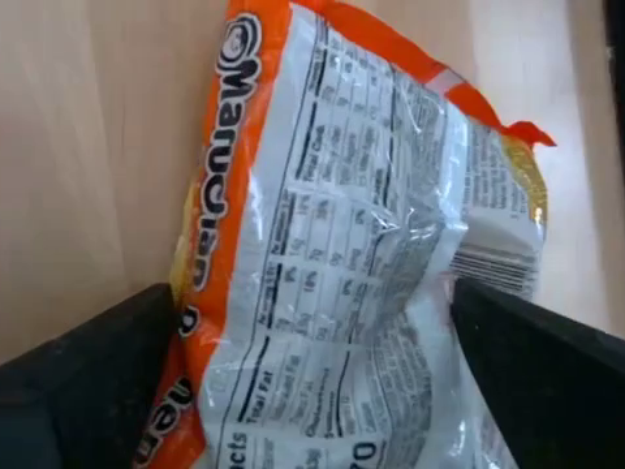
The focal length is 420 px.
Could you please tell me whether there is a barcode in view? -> Yes, there is.
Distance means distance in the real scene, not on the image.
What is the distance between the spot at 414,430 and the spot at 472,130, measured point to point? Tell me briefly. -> About 8.0 centimeters, straight-line.
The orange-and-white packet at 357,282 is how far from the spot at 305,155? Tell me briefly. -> The distance is about 3.0 centimeters.
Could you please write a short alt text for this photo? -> A crinkly packet lies with its printed nutrition label facing up between two dark gripper fingers.
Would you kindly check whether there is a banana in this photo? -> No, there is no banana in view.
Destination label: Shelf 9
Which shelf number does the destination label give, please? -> Shelf 9
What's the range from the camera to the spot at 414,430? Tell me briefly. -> I'd estimate 10.4 centimeters.
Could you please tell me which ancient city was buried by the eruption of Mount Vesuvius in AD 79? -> Pompeii was buried by the eruption of Mount Vesuvius in AD 79.
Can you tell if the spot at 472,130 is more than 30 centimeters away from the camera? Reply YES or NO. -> NO.
